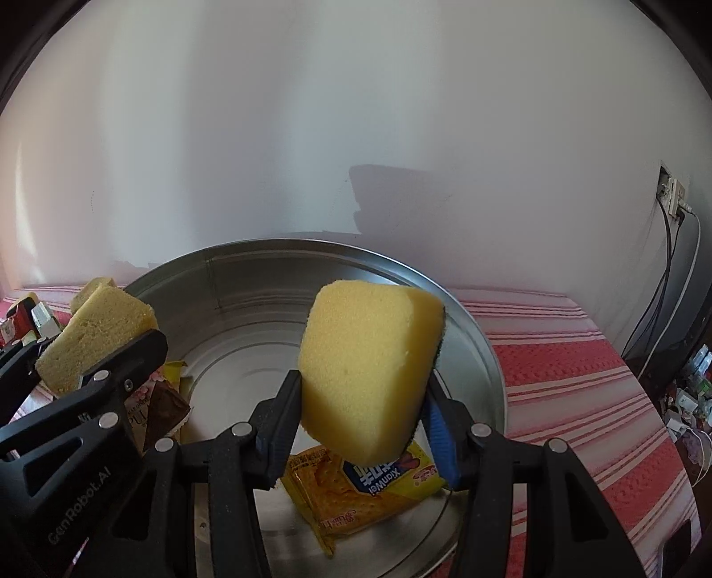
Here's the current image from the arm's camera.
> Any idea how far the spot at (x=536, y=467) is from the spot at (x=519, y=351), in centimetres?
around 20.8 cm
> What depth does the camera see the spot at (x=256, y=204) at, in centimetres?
around 25.5 cm
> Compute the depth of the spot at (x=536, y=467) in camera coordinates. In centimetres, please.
around 6.1 cm
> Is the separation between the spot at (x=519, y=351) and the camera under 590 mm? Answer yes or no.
yes
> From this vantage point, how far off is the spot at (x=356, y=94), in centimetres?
around 19.5 cm
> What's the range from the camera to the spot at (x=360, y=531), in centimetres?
around 10.9 cm
